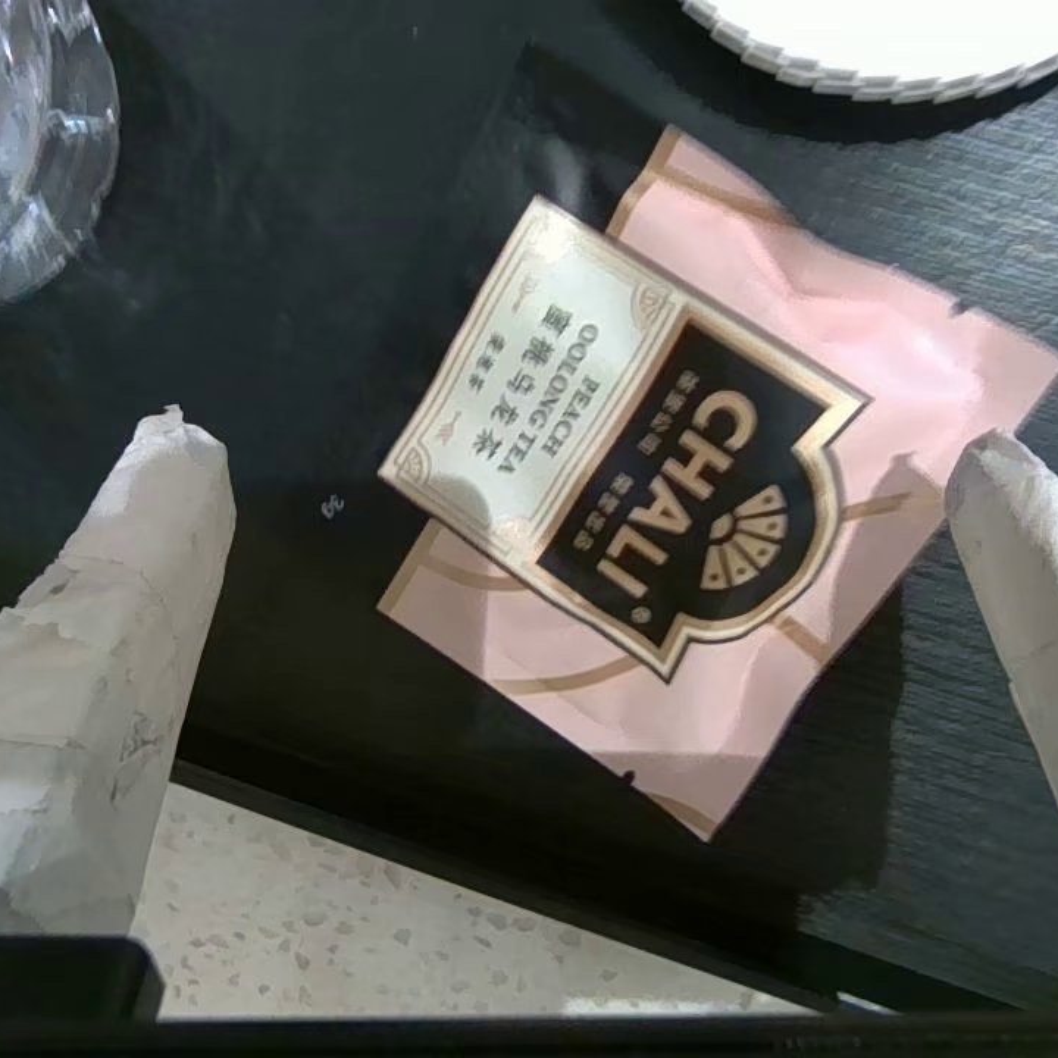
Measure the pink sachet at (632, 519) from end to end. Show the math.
Actual size ≈ 8.5 cm
Edge pixels: (508, 696), (827, 245)
Size in pixels = √((827 - 508)² + (696 - 245)²) = 552 px
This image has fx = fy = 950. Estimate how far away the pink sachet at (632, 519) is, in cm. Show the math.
Depth = focal length × actual size / size in pixels = 950 × 8.5 / 552 = 14.6 cm
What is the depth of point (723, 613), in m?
0.146
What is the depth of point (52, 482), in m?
0.162
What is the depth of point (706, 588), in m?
0.146
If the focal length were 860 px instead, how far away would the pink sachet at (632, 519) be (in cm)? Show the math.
Depth = focal length × actual size / size in pixels = 860 × 8.5 / 552 = 13.2 cm
